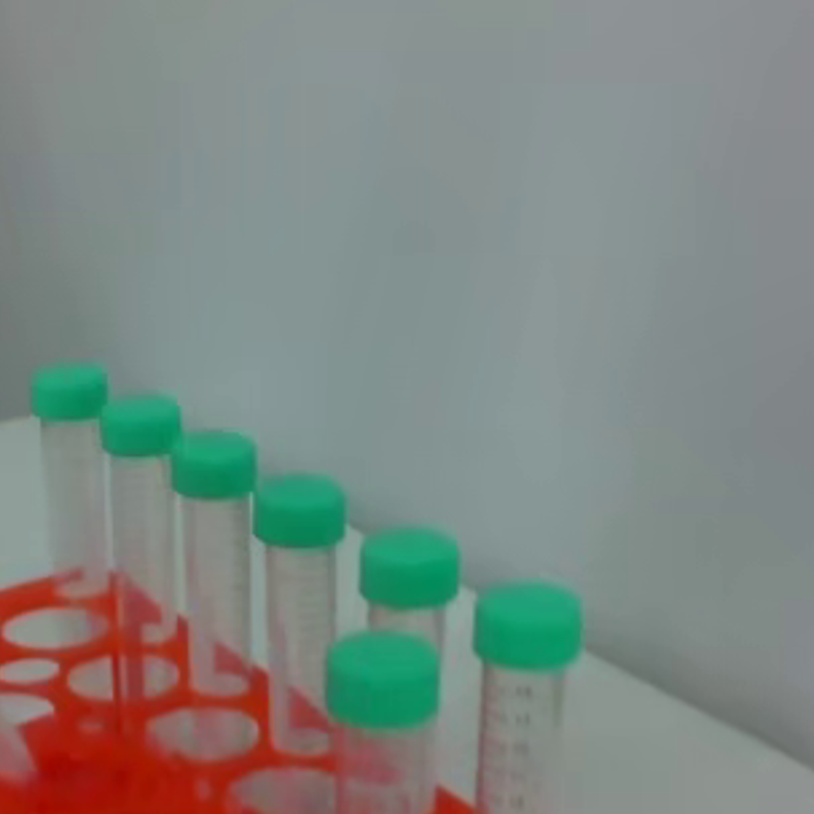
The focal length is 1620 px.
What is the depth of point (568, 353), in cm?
53.6
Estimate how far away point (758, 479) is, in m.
0.488
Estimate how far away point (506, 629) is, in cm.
31.1
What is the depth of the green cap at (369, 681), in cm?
28.7
